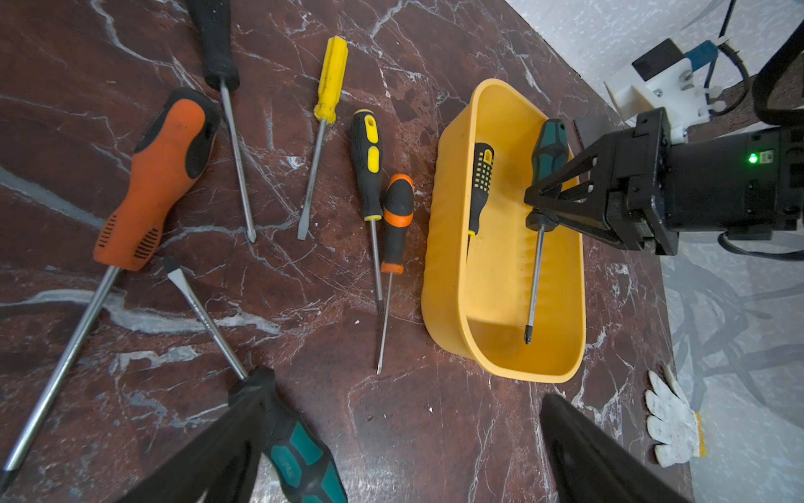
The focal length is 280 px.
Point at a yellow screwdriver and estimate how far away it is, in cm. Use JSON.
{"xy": [331, 78], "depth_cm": 22.4}
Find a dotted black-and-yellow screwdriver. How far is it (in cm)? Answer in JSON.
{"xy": [480, 183], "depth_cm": 28.0}
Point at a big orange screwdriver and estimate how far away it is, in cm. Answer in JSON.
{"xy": [161, 174], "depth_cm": 14.9}
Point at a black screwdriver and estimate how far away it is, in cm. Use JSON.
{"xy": [215, 43], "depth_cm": 18.0}
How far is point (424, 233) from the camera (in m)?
0.269
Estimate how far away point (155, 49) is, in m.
0.179
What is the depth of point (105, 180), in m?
0.156
